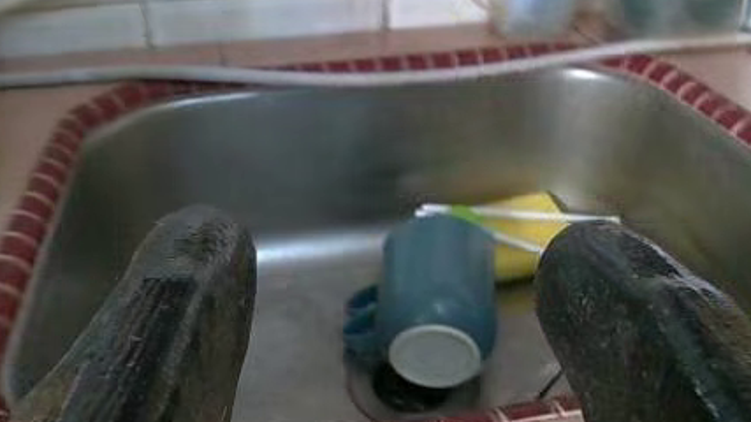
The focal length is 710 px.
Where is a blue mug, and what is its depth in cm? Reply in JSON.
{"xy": [426, 319], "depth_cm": 42.9}
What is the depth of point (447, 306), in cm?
43.3
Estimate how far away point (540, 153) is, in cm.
55.9
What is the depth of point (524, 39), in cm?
54.7
